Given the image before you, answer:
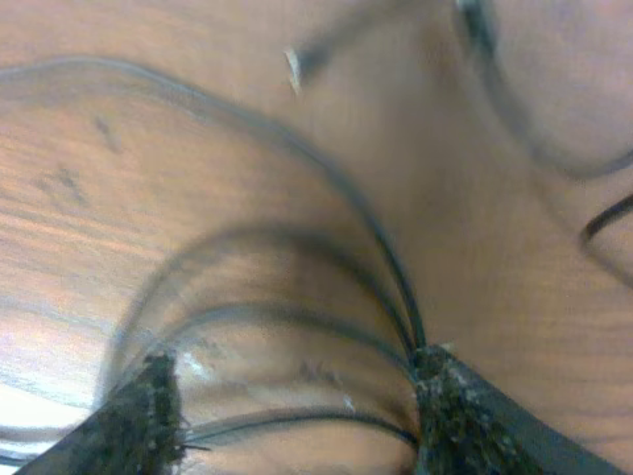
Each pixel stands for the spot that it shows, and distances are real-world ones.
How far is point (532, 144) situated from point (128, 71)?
0.205 m

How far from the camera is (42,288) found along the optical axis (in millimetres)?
167

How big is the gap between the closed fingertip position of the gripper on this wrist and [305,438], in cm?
9.9

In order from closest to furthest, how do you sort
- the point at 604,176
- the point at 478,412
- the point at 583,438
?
the point at 478,412
the point at 583,438
the point at 604,176

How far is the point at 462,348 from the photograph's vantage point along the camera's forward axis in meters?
0.202

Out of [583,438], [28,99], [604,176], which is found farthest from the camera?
[604,176]

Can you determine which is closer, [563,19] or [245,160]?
[245,160]

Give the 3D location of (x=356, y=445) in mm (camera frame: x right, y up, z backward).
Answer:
(17, -89, -184)

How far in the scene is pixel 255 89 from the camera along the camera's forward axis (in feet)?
0.665

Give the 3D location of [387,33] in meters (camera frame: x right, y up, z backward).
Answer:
(0.036, 0.106, -0.224)

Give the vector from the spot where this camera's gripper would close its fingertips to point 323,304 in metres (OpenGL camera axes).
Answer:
(0.010, 0.005, -0.097)

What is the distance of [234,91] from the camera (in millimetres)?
200

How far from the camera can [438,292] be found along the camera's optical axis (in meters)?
0.205

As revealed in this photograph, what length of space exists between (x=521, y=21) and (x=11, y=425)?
0.314m

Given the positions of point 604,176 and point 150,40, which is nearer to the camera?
point 150,40

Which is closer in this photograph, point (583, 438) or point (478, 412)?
point (478, 412)

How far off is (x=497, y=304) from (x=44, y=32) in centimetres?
24.7

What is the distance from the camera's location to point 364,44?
22.0 cm

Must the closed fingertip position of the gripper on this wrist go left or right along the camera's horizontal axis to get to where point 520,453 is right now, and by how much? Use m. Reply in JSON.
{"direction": "right", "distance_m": 0.033}

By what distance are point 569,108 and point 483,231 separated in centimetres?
9.0

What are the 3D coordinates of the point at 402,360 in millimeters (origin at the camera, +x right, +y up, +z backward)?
(38, -55, -195)

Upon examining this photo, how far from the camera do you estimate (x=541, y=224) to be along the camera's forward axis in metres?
0.223

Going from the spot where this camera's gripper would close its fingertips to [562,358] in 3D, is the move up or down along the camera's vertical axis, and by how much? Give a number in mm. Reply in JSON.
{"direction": "down", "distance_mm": 23}

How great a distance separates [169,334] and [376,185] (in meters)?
0.116

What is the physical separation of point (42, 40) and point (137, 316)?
133mm

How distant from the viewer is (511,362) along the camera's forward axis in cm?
20.6

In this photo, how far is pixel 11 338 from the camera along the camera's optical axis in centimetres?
16.1
